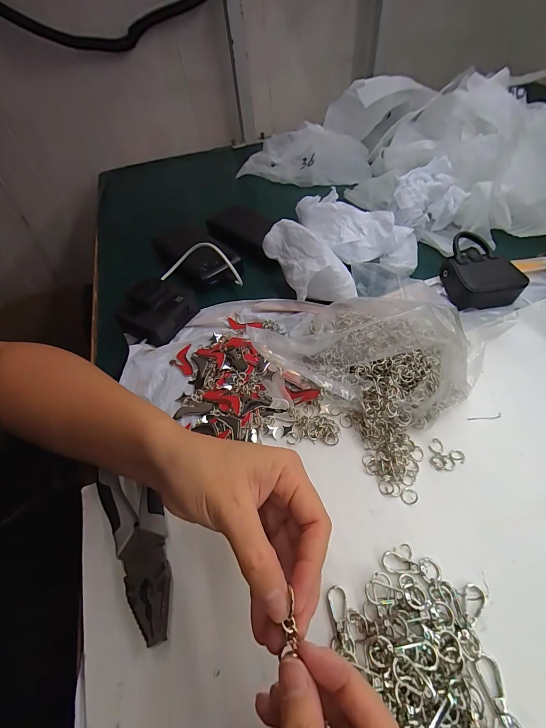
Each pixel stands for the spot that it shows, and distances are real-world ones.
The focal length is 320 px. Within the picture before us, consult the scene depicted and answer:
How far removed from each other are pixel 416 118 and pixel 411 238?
351mm

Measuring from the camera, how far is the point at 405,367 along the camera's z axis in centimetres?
30.0

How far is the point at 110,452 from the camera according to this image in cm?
23.4

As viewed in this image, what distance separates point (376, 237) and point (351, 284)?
77 mm

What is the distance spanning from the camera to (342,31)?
2.473ft

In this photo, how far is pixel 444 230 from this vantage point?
481mm

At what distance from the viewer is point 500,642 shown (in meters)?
0.20

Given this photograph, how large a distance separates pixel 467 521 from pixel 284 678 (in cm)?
17.8

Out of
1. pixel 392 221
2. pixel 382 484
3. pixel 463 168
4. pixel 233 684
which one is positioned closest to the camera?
pixel 233 684

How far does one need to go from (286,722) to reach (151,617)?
115mm

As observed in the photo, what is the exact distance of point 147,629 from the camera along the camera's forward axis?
20.8cm

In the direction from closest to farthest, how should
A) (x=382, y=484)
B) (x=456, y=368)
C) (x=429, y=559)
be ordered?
(x=429, y=559) → (x=382, y=484) → (x=456, y=368)

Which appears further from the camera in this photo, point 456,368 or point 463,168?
point 463,168

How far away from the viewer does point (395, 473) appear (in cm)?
26.4

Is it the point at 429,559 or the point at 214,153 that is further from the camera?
the point at 214,153

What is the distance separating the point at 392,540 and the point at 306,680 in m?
0.12

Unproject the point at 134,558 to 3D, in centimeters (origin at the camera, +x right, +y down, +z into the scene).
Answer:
(-10.2, 14.3, 23.5)

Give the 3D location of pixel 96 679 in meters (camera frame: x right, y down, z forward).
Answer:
(-0.114, 0.204, 0.209)

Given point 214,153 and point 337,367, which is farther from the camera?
point 214,153

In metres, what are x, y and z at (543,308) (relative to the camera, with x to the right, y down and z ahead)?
(0.321, -0.066, 0.368)

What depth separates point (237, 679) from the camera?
7.99 inches

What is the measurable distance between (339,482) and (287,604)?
0.414 feet

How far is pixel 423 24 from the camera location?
748 millimetres
